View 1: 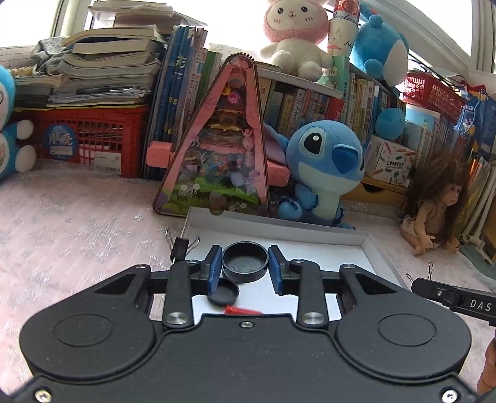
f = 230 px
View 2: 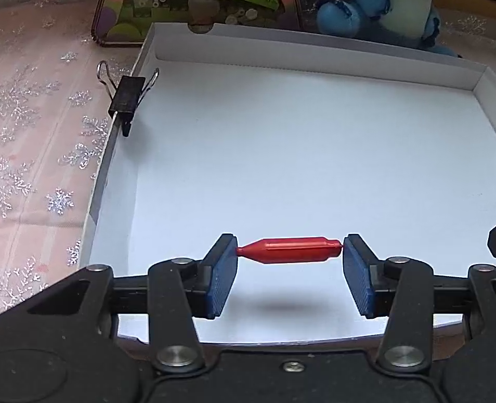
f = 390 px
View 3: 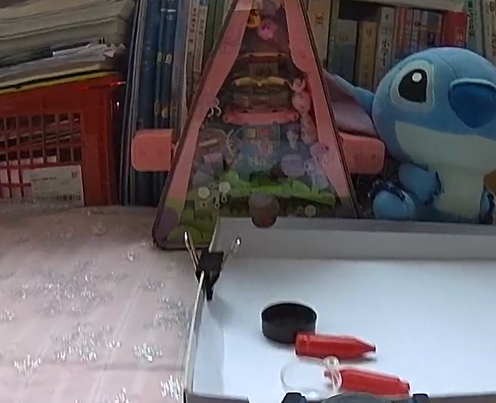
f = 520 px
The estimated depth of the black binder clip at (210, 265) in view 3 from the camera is 12.8 inches.
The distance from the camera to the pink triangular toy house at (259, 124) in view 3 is 17.2 inches.
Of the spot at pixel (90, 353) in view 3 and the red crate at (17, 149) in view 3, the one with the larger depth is the red crate at (17, 149) in view 3.
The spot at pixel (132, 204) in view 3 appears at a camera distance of 20.8 inches.
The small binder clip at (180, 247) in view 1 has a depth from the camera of 9.2 inches.
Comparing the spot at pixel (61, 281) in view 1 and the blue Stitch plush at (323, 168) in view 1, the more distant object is the blue Stitch plush at (323, 168) in view 1.
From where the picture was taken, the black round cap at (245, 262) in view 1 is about 6.1 inches away.
